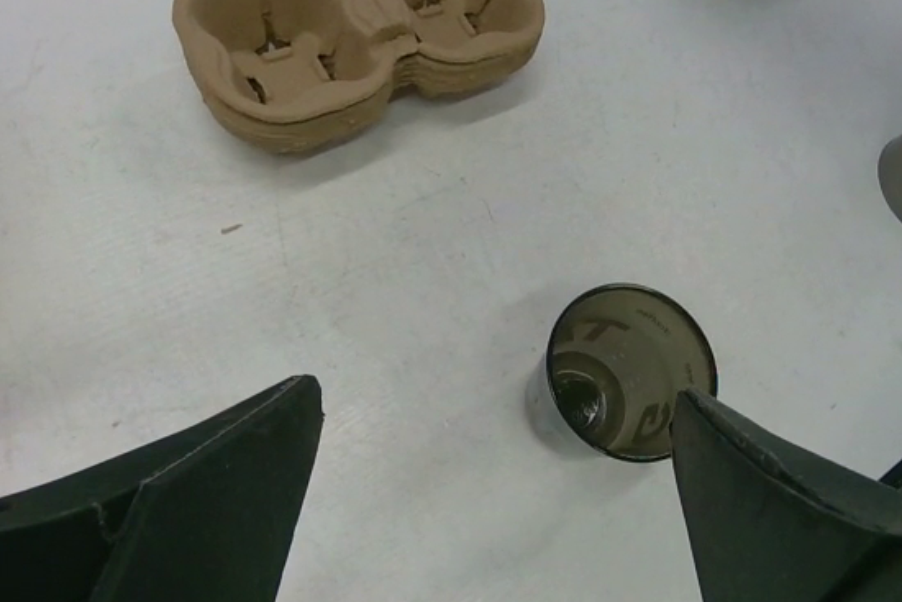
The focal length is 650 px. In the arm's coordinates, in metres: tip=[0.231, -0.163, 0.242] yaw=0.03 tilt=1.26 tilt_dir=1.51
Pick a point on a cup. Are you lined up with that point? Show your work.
Cup: at (625, 348)
Going straight down, the gripper lands at: (403, 492)
Gap right in the picture ≈ 0.117 m
Gap up in the picture ≈ 0.082 m
Picture right, in the arm's axes = (cos(yaw), sin(yaw)) = (cos(0.03), sin(0.03)) = (1.000, 0.030)
Picture up, in the arm's axes = (-sin(yaw), cos(yaw)) = (-0.030, 1.000)
Move = gap right × picture right + gap up × picture up = 0.117 × (1.000, 0.030) + 0.082 × (-0.030, 1.000) = (0.115, 0.086) m
Goal = tip + move = (0.231, -0.163) + (0.115, 0.086) = (0.346, -0.077) m
Distance to move = √(0.115² + 0.086²) = 0.144 m
Lined up (within 0.02 m)? 0.144 ≥ 0.02, so no
